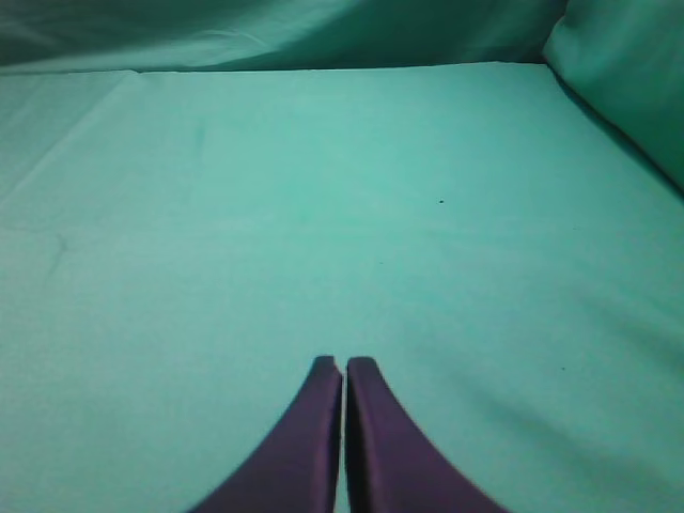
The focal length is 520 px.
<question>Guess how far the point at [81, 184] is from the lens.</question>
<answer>46.0 cm.</answer>
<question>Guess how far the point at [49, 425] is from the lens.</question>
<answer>26.2 cm.</answer>
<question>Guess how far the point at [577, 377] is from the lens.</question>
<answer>27.0 cm.</answer>
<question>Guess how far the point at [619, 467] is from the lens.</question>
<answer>23.1 cm.</answer>
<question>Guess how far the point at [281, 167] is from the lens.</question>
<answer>46.7 cm.</answer>
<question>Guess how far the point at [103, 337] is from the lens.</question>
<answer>30.9 cm.</answer>
